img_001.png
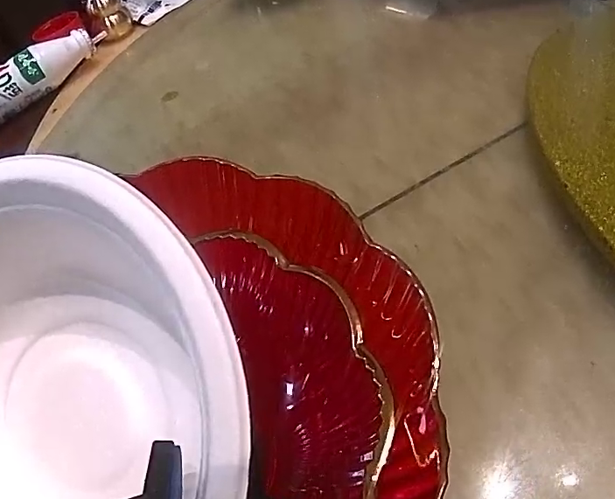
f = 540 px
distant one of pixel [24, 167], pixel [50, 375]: pixel [50, 375]
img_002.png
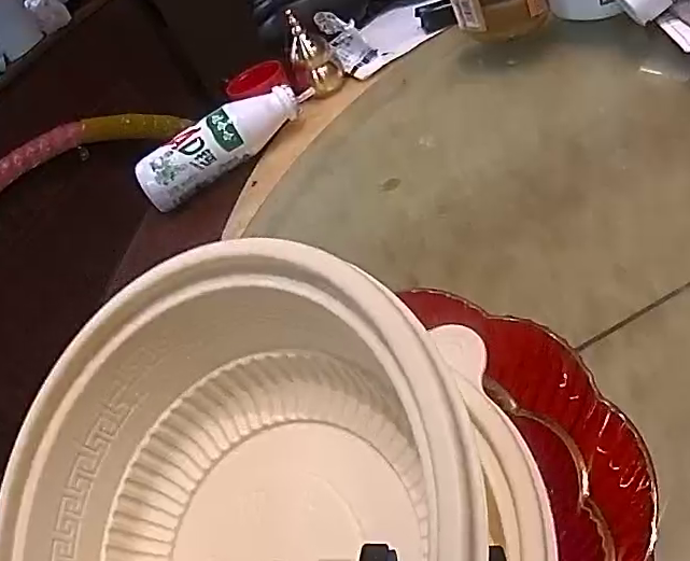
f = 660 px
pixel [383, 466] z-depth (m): 0.154
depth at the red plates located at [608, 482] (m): 0.163
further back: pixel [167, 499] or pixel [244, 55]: pixel [244, 55]
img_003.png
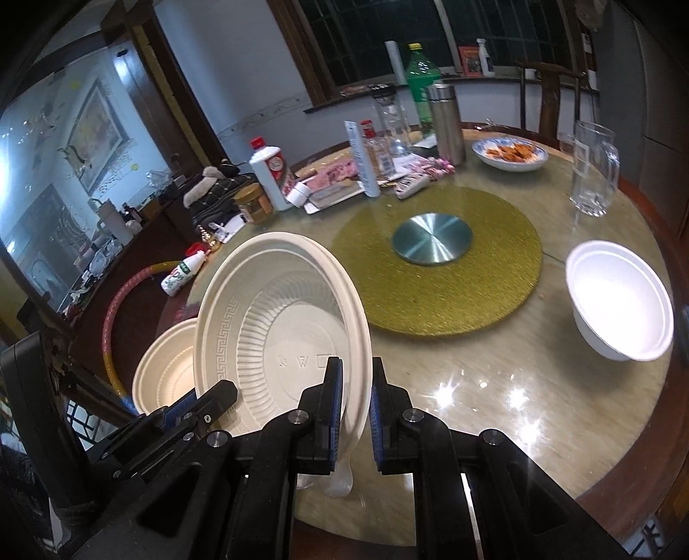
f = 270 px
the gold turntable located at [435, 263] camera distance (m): 0.344
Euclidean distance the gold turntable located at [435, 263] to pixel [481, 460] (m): 0.307
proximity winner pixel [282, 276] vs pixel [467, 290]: pixel [282, 276]
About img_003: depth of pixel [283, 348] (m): 0.172
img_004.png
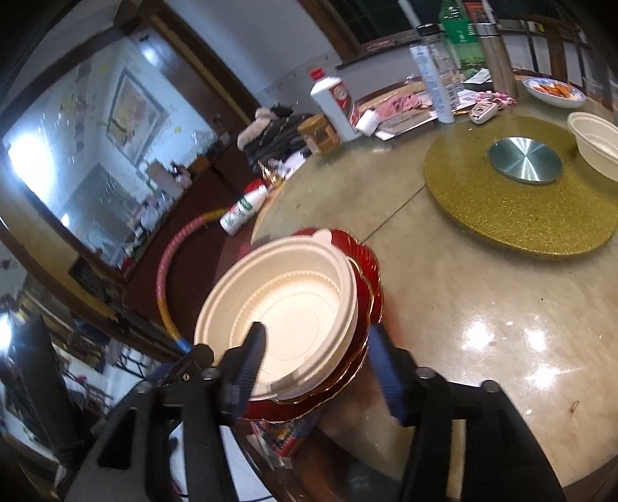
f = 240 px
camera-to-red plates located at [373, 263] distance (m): 0.188
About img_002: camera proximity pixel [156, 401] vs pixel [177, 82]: pixel [156, 401]
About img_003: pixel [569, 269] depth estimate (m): 0.197
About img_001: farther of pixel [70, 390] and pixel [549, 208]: pixel [549, 208]
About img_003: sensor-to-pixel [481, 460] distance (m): 0.062
